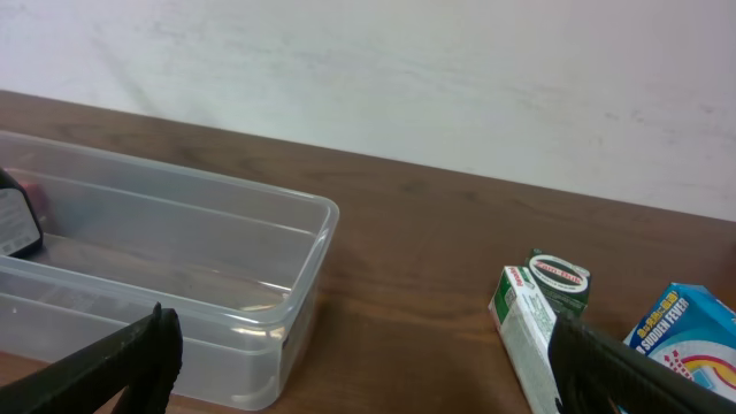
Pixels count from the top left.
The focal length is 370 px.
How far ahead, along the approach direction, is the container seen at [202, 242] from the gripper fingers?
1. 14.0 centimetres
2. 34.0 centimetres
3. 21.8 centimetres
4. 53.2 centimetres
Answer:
3.
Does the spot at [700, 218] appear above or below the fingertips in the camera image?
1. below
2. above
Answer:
2.
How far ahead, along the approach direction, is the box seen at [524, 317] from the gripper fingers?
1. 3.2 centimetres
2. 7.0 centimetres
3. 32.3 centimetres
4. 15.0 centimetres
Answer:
4.
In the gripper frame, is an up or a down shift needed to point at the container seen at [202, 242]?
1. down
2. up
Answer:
1.
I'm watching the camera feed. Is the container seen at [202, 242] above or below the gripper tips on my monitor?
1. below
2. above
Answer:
2.
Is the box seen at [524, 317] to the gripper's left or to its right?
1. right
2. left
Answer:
1.
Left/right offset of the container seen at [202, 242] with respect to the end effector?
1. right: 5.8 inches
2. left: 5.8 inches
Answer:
2.
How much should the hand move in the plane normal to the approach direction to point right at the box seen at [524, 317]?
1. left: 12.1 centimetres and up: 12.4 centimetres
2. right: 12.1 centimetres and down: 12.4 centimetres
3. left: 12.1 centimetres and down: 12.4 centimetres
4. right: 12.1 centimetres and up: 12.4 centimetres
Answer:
2.
